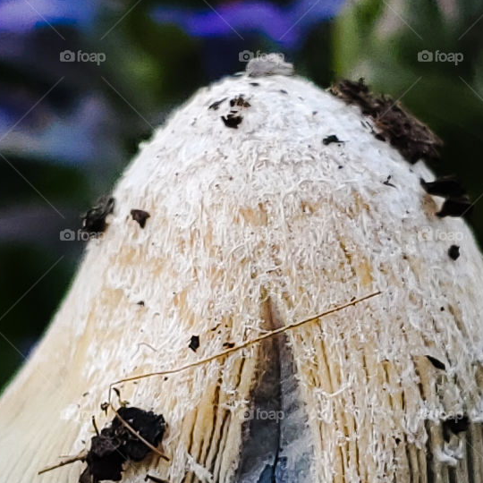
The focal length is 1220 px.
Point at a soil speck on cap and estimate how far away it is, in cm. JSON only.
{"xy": [391, 121], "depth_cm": 8.1}
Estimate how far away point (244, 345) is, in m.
0.074
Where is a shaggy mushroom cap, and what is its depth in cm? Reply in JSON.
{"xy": [288, 402], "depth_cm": 7.4}
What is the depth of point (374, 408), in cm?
7.3
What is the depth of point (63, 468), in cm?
7.5
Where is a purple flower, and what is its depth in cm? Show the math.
Pixel: (258, 17)
Opposite edges: (159, 23), (341, 5)
Apparent size = sqrt((341 - 159)^2 + (23 - 5)^2) = 183 px
Physical size: about 1.6 cm
Distance from the camera = focal length * physical size / apparent size = 1220 * 1.6 / 183 = 10.7 cm
